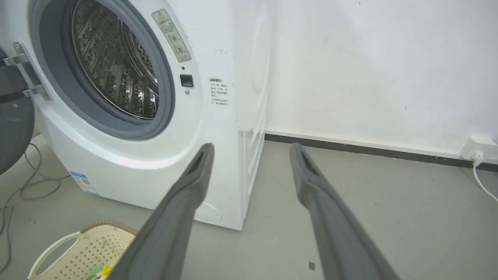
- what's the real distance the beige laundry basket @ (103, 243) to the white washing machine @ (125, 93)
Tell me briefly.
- Around 42.8 centimetres, point to point.
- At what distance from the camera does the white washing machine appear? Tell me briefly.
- 58.5 centimetres from the camera.
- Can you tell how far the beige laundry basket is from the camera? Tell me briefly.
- Approximately 49.6 centimetres.
